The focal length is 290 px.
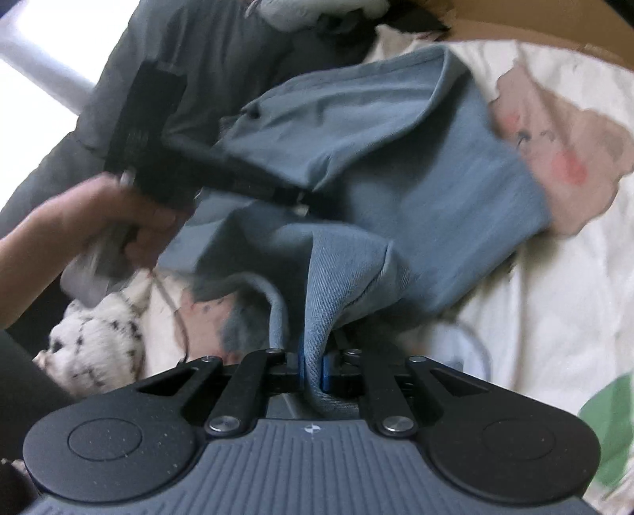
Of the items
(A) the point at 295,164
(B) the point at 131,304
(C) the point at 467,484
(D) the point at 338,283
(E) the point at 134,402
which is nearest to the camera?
(C) the point at 467,484

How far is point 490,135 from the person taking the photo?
0.211m

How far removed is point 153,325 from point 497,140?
0.590m

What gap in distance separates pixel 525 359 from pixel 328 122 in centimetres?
37.9

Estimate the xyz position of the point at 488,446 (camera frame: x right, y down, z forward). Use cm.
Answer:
(3.4, 3.5, 4.4)

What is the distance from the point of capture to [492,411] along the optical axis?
0.055 meters

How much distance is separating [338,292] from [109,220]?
0.171 m

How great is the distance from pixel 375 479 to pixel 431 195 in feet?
0.768

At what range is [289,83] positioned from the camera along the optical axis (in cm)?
44.9

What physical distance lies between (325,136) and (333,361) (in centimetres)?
35.4

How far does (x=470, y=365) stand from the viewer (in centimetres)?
16.5

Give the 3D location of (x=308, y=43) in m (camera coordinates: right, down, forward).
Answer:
(-0.019, -0.417, 0.423)

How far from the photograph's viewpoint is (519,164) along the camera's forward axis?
19.0cm

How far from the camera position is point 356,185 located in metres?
0.259

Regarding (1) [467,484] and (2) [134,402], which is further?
(2) [134,402]

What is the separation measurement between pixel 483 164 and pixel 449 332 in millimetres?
143

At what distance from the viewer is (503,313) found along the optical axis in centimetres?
16.6

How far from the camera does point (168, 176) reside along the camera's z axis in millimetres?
173

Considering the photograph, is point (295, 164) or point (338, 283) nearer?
point (338, 283)

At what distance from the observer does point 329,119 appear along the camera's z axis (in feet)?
1.266

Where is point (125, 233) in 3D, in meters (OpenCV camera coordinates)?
(-0.143, -0.027, 0.182)

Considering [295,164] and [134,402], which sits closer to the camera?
[134,402]

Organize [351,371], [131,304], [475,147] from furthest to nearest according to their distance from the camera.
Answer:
[131,304], [475,147], [351,371]
